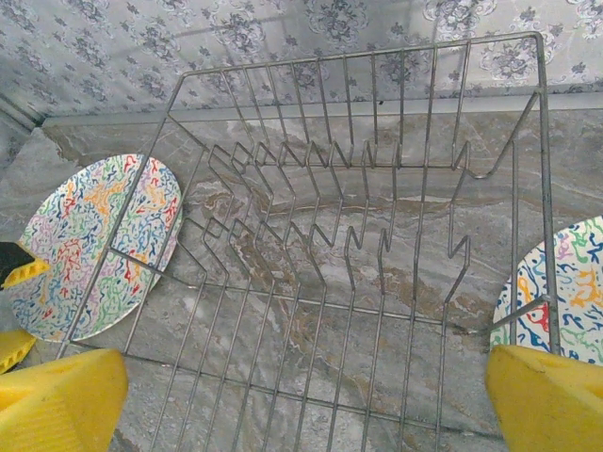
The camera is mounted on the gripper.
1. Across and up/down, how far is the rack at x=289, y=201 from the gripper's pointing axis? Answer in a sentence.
It's 0.6 in to the left and 3.1 in down in the gripper's frame.
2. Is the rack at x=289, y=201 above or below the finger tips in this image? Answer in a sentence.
In the image, the rack at x=289, y=201 is above the finger tips.
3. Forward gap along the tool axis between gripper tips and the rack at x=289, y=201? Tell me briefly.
Roughly 12.5 in ahead of the tips.
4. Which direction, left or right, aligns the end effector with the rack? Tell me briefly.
The rack? left.
